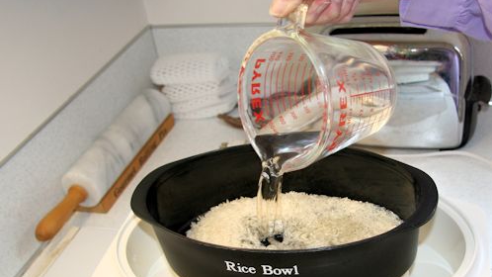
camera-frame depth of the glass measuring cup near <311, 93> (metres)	1.03
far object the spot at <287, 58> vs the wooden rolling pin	wooden rolling pin
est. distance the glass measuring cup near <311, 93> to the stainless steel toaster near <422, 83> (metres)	0.25
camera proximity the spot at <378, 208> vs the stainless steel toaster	spot at <378, 208>
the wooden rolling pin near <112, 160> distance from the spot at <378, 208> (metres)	0.40
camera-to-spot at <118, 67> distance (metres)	1.40
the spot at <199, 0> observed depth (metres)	1.45
